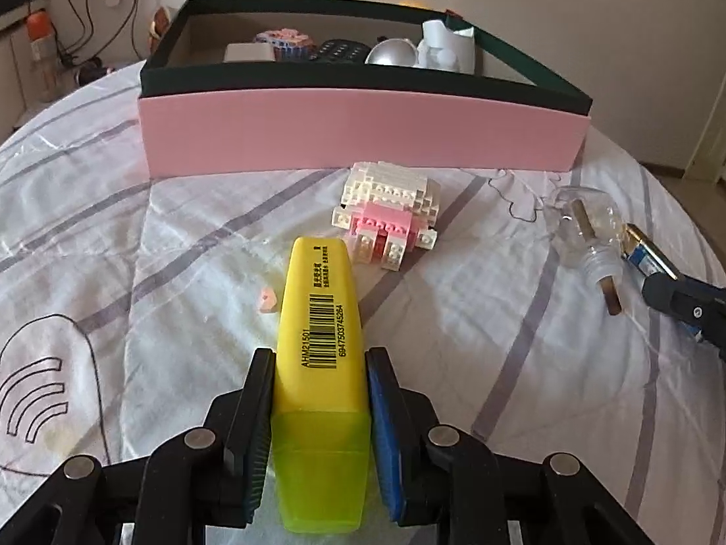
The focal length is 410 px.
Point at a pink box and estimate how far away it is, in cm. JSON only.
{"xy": [258, 127], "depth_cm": 19.2}
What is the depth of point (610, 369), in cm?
13.0
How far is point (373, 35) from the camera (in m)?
0.37
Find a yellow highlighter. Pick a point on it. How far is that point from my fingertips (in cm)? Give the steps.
Where the fingertips would meet: at (314, 362), depth ≈ 13.1 cm
Yellow highlighter: at (320, 413), depth ≈ 9.2 cm
Ahead = object depth - fingertip depth = 9.2 - 13.1 = -3.9 cm
Right of the fingertips ≈ 0.1 cm
Down from the fingertips ≈ 0.3 cm
Total distance = √(ahead² + right² + down²) = √((-3.9)² + 0.1² + 0.3²) = 3.9 cm
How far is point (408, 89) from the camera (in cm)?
19.2
